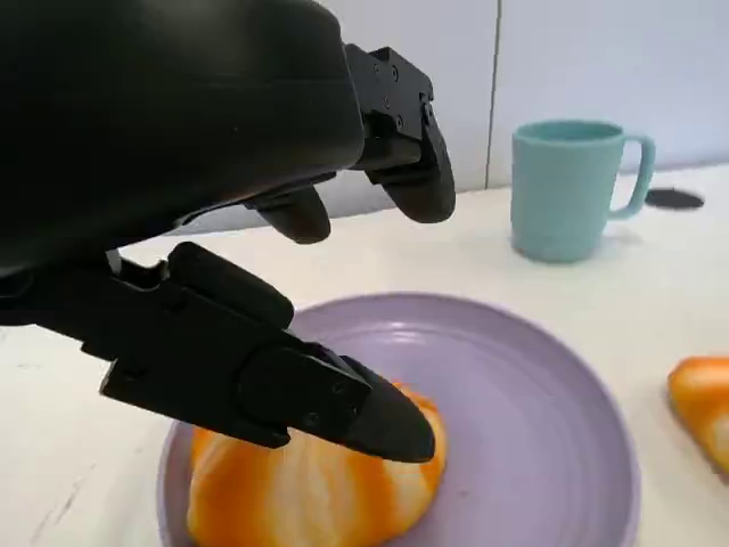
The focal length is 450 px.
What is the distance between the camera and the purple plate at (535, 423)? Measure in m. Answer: I'd say 0.217 m.
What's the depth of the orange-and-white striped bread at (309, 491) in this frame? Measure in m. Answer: Depth: 0.160 m.
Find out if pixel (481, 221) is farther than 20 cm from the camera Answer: Yep.
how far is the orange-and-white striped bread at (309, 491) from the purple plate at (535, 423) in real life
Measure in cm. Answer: The distance is about 11.7 cm.
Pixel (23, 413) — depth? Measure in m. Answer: Estimated at 0.262 m.
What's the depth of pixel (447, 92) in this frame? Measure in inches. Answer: About 17.7 in from the camera.
